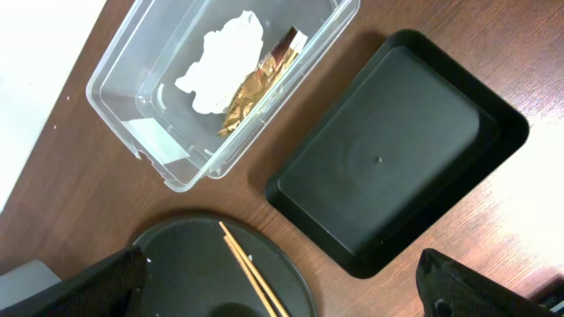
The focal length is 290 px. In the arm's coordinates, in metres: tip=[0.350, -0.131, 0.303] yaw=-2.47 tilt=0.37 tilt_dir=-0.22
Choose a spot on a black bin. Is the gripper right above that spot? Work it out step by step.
Black bin: pixel (397, 167)
Going straight down, the gripper lands at: (334, 152)
Offset right in the image ≈ 0.084 m
Offset up in the image ≈ -0.017 m
Image right, in the arm's axes = (cos(yaw), sin(yaw)) = (cos(-2.47), sin(-2.47)) = (-0.783, -0.622)
Image up, in the arm's axes = (-sin(yaw), cos(yaw)) = (0.622, -0.783)
Move = offset right × image right + offset up × image up = 0.084 × (-0.783, -0.622) + (-0.017) × (0.622, -0.783) = (-0.076, -0.039) m
New position = tip + move = (0.350, -0.131) + (-0.076, -0.039) = (0.274, -0.170) m
Length of the move = √((-0.076)² + (-0.039)²) = 0.085 m
Lined up (within 0.02 m)? 0.085 ≥ 0.02, so no
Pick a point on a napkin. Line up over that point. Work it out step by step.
Napkin: pixel (220, 57)
Going straight down, the gripper lands at: (334, 152)
Offset right in the image ≈ -0.142 m
Offset up in the image ≈ 0.122 m
Image right, in the arm's axes = (cos(yaw), sin(yaw)) = (cos(-2.47), sin(-2.47)) = (-0.783, -0.622)
Image up, in the arm's axes = (-sin(yaw), cos(yaw)) = (0.622, -0.783)
Move = offset right × image right + offset up × image up = -0.142 × (-0.783, -0.622) + 0.122 × (0.622, -0.783) = (0.187, -0.007) m
New position = tip + move = (0.350, -0.131) + (0.187, -0.007) = (0.537, -0.138) m
Length of the move = √(0.187² + (-0.007)²) = 0.187 m
Lined up before the move (within 0.02 m)? 0.187 ≥ 0.02, so no
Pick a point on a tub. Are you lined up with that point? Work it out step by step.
Tub: pixel (141, 97)
Going straight down, the gripper lands at: (334, 152)
Offset right in the image ≈ -0.293 m
Offset up in the image ≈ 0.077 m
Image right, in the arm's axes = (cos(yaw), sin(yaw)) = (cos(-2.47), sin(-2.47)) = (-0.783, -0.622)
Image up, in the arm's axes = (-sin(yaw), cos(yaw)) = (0.622, -0.783)
Move = offset right × image right + offset up × image up = -0.293 × (-0.783, -0.622) + 0.077 × (0.622, -0.783) = (0.277, 0.122) m
New position = tip + move = (0.350, -0.131) + (0.277, 0.122) = (0.627, -0.009) m
Length of the move = √(0.277² + 0.122²) = 0.303 m
Lined up (within 0.02 m)? 0.303 ≥ 0.02, so no
